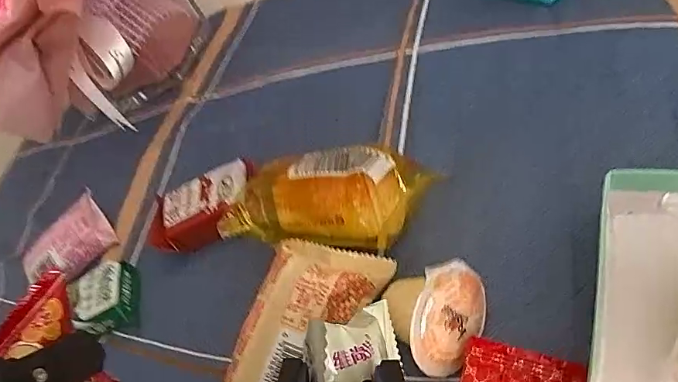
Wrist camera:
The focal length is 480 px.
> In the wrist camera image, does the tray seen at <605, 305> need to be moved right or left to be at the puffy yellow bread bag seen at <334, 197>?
left
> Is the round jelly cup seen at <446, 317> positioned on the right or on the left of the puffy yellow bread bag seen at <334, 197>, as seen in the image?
right
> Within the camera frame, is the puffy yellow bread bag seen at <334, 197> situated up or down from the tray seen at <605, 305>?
up
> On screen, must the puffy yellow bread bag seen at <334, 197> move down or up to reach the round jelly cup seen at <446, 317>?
down
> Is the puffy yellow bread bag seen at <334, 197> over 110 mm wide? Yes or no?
no
